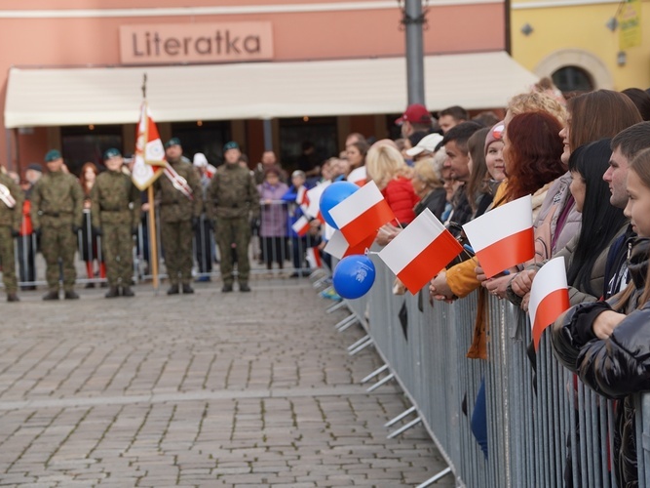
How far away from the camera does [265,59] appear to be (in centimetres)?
2997

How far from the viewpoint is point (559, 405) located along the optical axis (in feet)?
12.5

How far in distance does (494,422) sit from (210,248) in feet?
47.8

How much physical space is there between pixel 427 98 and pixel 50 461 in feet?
68.4

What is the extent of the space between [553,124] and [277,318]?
9.01 metres

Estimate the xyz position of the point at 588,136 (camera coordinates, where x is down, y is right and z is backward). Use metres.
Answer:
(-0.40, 0.97, -4.65)

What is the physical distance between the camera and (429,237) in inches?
203

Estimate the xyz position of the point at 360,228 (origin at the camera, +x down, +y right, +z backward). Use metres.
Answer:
(-0.07, 0.17, -6.22)

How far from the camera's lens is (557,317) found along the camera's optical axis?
11.3 feet

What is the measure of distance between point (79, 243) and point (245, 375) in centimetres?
967

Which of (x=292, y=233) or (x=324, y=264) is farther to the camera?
(x=292, y=233)

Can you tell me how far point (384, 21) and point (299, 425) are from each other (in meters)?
23.3

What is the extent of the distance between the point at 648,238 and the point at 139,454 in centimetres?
467

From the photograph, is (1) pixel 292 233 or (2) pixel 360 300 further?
(1) pixel 292 233

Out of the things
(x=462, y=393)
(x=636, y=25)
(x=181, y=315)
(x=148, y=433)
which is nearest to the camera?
(x=462, y=393)

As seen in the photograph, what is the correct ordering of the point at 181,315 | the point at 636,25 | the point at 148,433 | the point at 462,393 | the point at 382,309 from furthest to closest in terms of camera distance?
the point at 636,25 → the point at 181,315 → the point at 382,309 → the point at 148,433 → the point at 462,393

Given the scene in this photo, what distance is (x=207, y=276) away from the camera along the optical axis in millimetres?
19418

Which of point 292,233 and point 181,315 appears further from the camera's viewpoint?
point 292,233

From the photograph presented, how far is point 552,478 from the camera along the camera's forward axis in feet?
13.2

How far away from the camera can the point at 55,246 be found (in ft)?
58.5

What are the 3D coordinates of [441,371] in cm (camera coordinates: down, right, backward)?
(65, 59, -641)

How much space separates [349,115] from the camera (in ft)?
101

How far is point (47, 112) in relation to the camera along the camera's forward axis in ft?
88.3
